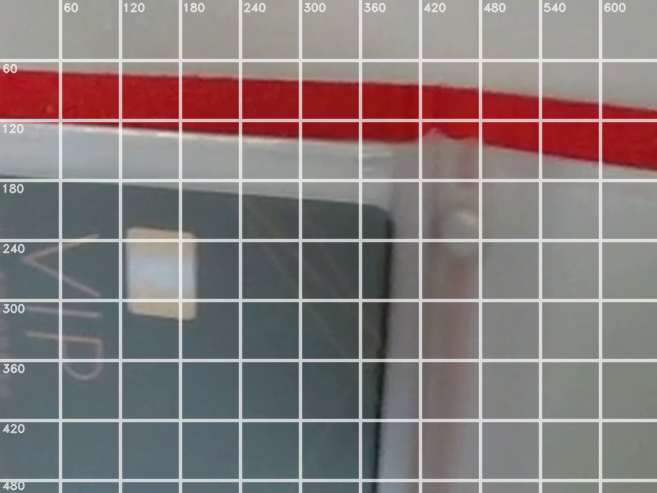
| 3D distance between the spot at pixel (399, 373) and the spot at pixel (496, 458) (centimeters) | 1.9 |
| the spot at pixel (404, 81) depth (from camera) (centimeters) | 11.7 |
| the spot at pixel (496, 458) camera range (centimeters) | 12.0 |
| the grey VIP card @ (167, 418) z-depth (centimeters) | 11.6 |
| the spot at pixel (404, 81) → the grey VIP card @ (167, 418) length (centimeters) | 5.1 |
